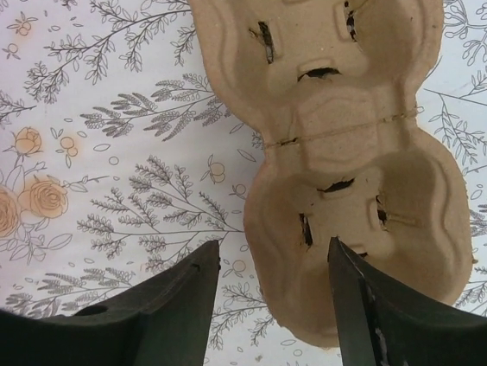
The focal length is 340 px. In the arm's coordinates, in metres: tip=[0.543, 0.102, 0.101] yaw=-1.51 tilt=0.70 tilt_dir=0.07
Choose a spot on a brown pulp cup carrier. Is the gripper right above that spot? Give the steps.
Brown pulp cup carrier: at (323, 72)
Going straight down, the gripper lands at: (274, 238)
Error right in the image ≈ 0.026 m
Error up in the image ≈ 0.084 m
Image right, in the arm's axes = (cos(yaw), sin(yaw)) = (cos(-1.51), sin(-1.51)) = (0.061, -0.998)
Image up, in the arm's axes = (-sin(yaw), cos(yaw)) = (0.998, 0.061)
Move = error right × image right + error up × image up = 0.026 × (0.061, -0.998) + 0.084 × (0.998, 0.061) = (0.085, -0.021) m
New position = tip + move = (0.543, 0.102) + (0.085, -0.021) = (0.628, 0.081) m
Length of the move = √(0.085² + (-0.021)²) = 0.088 m
Lined up (within 0.02 m)? 0.088 ≥ 0.02, so no
